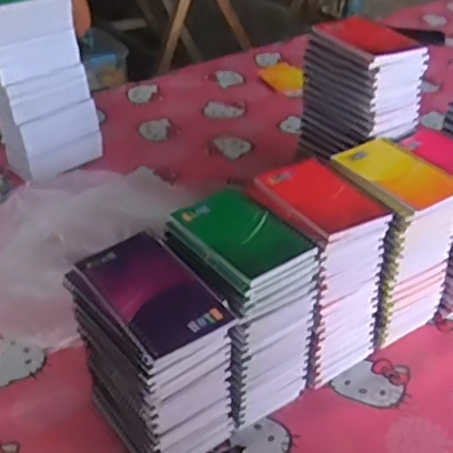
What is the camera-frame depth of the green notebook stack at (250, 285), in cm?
69.4
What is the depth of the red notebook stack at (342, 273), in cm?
74.6
